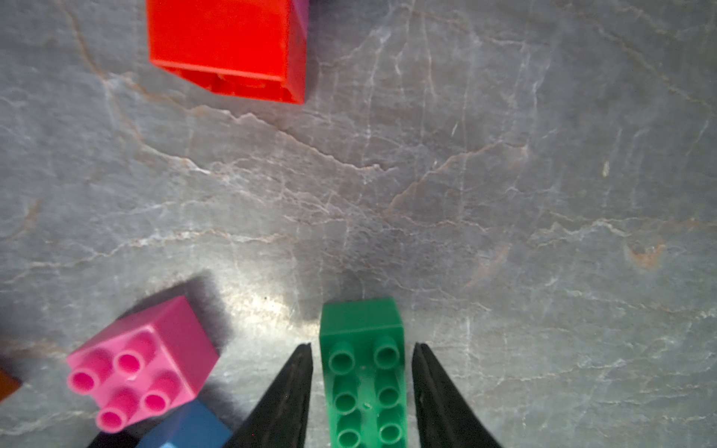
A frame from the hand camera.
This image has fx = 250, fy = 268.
What's the camera's distance to the lego at <362, 327>? I need it in cm.
=> 9.1 centimeters
Find the distance between the pink square studded plastic brick at <143, 366> and the camera. I need it in cm.
=> 8.4 centimeters
Left or right: which way must the jaws travel to line up with the pink square studded plastic brick at <143, 366>?
=> left
Relative to the claw's center line in the wrist camera, how far up or down is the lego at <362, 327>? I need it in cm.
=> up: 1.4 centimeters
